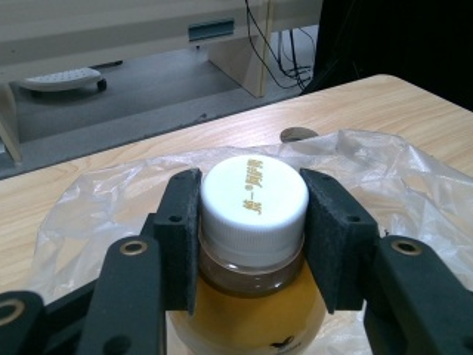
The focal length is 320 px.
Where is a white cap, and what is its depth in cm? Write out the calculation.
Pixel: (253, 188)
Endpoints: (254, 156), (254, 266)
Size in pixels = 266 - 156 = 110 px
True size: about 2.7 cm
Distance = focal length * true size / size in pixels = 320 * 2.7 / 110 = 7.9 cm
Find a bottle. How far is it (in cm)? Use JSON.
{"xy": [260, 311], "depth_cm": 7.9}
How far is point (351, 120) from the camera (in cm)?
41.9
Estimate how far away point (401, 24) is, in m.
1.271
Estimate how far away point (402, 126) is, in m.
0.408
